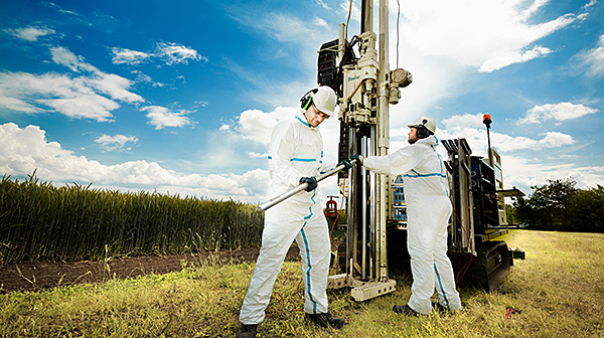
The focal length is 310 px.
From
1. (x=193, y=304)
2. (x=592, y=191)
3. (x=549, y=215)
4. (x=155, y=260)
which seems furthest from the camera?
(x=549, y=215)

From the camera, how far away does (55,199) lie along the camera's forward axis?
5.23m

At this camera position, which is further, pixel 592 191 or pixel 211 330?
pixel 592 191

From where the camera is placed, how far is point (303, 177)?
2719 mm

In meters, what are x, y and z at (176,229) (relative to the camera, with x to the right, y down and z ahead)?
(-2.74, 1.33, 6.68)

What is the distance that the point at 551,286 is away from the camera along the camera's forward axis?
4.79 metres

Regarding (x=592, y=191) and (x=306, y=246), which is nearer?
(x=306, y=246)

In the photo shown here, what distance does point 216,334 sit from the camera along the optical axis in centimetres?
265

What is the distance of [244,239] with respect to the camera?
8.20 meters

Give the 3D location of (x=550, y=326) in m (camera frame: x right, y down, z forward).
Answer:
(2.46, 1.56, 3.03)

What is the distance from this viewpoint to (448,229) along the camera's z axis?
13.8 ft

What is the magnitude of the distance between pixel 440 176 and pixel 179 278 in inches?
149

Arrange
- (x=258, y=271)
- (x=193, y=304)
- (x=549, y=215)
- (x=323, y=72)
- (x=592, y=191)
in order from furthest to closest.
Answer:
(x=549, y=215)
(x=592, y=191)
(x=323, y=72)
(x=193, y=304)
(x=258, y=271)

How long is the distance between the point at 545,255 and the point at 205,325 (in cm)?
914

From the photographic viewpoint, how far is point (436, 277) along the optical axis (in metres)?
3.50

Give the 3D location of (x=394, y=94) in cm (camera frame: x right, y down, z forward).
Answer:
(126, -103, 418)

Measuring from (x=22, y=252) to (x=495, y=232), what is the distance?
25.4ft

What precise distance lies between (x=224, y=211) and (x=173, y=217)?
1.45m

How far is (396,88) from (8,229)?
6257 mm

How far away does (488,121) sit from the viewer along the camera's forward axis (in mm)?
5879

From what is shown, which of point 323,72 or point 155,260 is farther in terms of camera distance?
point 155,260

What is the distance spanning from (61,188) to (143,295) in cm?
365

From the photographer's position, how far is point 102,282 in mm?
4027
